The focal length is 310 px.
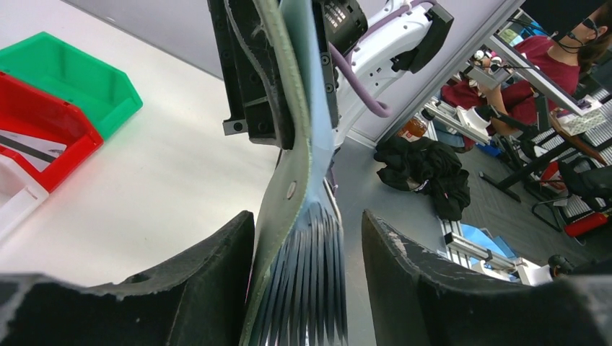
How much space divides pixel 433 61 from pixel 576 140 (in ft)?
10.031

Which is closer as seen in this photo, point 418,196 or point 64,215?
point 64,215

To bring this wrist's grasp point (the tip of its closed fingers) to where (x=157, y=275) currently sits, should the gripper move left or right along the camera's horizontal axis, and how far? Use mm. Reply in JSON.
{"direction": "left", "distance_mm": 35}

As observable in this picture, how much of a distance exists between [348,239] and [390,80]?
1.150 feet

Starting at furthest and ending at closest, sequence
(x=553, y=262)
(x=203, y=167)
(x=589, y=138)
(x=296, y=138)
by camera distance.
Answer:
1. (x=589, y=138)
2. (x=553, y=262)
3. (x=203, y=167)
4. (x=296, y=138)

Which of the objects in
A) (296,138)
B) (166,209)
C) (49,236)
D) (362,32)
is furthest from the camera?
(166,209)

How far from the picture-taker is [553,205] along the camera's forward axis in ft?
12.828

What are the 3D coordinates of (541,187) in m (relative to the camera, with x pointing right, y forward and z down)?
(2.921, 3.920, 0.166)

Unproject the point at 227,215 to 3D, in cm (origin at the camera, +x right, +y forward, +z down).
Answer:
(-15.5, 58.1, 7.7)

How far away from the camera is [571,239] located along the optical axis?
358.9 centimetres

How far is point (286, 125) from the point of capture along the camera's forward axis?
12.9 centimetres

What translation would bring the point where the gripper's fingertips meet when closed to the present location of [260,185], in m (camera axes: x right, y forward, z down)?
(-0.104, 0.512, 0.006)

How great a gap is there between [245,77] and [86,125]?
42.6 centimetres

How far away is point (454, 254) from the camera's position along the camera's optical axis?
83.7 centimetres

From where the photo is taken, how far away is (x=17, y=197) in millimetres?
398

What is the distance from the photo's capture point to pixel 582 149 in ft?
9.760

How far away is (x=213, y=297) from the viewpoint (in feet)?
0.268

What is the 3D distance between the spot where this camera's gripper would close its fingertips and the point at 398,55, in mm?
401

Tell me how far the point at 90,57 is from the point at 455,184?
3.083 ft

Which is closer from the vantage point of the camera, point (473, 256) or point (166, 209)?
point (166, 209)

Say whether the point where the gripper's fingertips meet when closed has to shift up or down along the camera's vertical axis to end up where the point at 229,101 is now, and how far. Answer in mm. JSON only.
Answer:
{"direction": "up", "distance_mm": 69}

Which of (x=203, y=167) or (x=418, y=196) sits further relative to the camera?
(x=418, y=196)

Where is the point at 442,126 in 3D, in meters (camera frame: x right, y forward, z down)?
(0.600, 1.429, -0.218)

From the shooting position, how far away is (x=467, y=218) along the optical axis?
8.957ft

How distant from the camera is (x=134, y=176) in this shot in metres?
0.536

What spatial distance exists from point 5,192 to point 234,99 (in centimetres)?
42.7

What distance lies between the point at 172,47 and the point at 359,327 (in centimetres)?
83.0
